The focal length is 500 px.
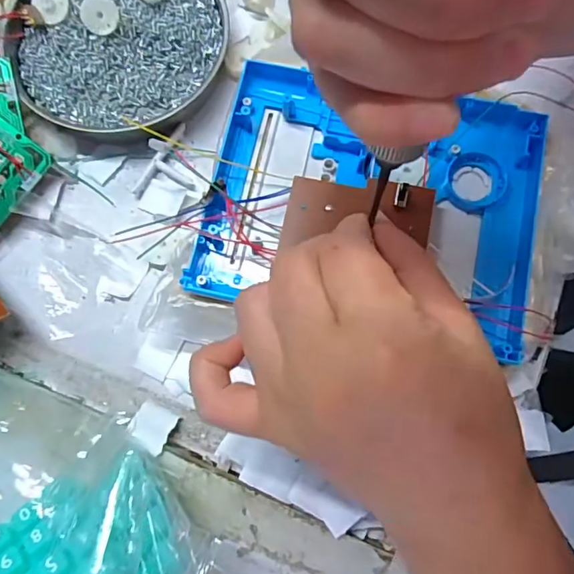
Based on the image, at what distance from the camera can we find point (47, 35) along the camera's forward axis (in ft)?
1.00

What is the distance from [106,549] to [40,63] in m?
0.28

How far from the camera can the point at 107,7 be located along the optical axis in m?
0.30

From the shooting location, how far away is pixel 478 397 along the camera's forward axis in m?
0.16

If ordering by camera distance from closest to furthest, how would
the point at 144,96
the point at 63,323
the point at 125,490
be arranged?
the point at 125,490
the point at 63,323
the point at 144,96

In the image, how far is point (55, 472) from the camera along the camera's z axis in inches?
9.78

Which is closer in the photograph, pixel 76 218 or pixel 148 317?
pixel 148 317

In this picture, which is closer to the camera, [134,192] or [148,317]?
[148,317]

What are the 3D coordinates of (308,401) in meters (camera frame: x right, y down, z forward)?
(0.007, 0.037, 0.163)

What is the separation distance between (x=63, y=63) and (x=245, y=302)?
22.7 cm

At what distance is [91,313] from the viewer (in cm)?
28.0

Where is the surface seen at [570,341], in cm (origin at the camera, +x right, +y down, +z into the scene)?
(18.3, 3.5, 32.7)

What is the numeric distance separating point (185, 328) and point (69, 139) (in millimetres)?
147

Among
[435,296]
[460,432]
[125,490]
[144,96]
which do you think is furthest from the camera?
[144,96]

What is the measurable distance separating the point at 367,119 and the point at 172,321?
165mm

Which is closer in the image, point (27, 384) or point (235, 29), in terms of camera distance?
point (27, 384)

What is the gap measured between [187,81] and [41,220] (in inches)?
4.94

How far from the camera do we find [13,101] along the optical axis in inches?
11.07

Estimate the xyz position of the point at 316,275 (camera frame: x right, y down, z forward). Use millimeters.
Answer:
(10, -4, 172)

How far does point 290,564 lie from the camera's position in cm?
24.3

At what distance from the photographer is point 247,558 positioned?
243mm

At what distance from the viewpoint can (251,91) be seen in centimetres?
27.3

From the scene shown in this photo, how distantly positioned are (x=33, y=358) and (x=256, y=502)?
14.6 centimetres
